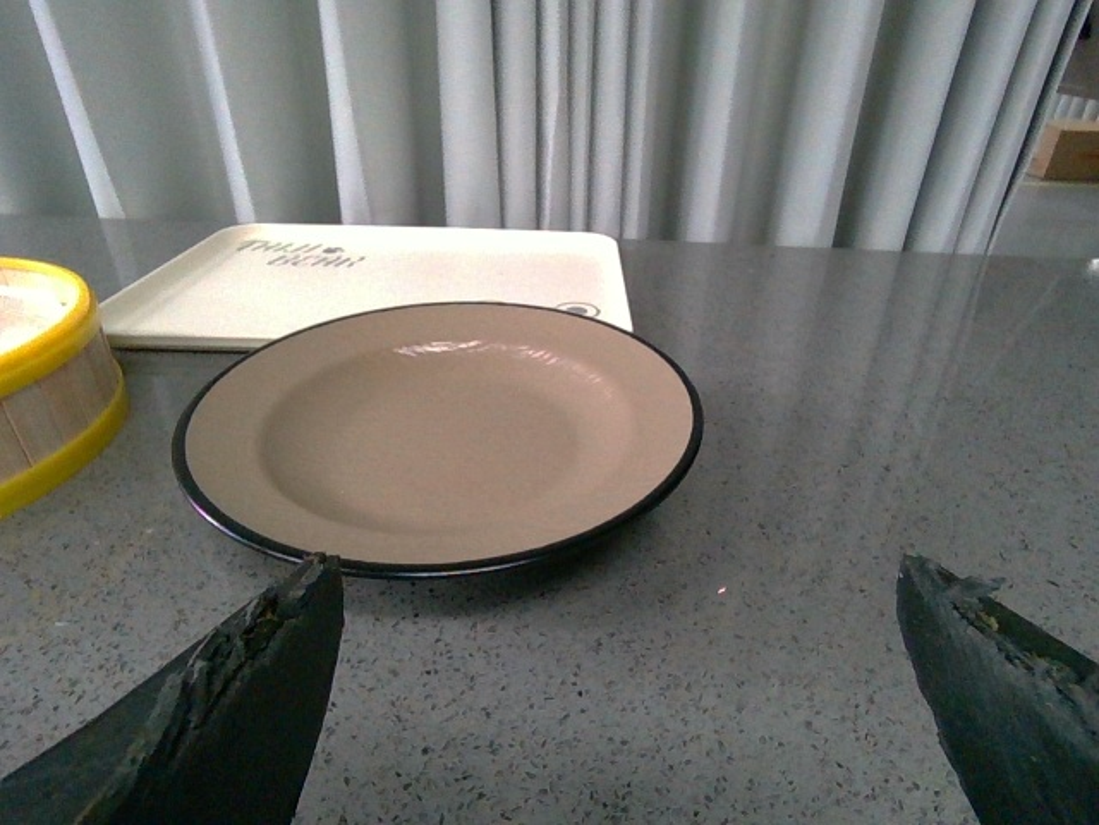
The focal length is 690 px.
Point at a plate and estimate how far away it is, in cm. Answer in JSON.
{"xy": [430, 439], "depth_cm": 34.6}
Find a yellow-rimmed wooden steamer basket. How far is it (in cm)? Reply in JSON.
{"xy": [62, 391], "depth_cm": 32.8}
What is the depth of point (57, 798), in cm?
5.7
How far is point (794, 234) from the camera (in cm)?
71.3
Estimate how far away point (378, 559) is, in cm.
21.8
